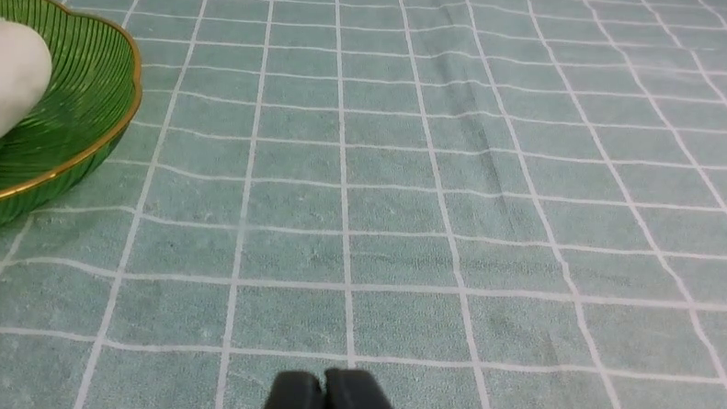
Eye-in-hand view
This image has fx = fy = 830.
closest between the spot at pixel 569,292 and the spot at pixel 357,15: the spot at pixel 569,292
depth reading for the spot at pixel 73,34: 45.5 cm
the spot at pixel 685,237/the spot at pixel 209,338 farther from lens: the spot at pixel 685,237
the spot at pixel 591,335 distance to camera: 34.5 cm
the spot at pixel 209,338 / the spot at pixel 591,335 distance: 15.3 cm
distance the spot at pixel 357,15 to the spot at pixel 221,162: 22.0 cm
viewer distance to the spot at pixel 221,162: 42.3 cm
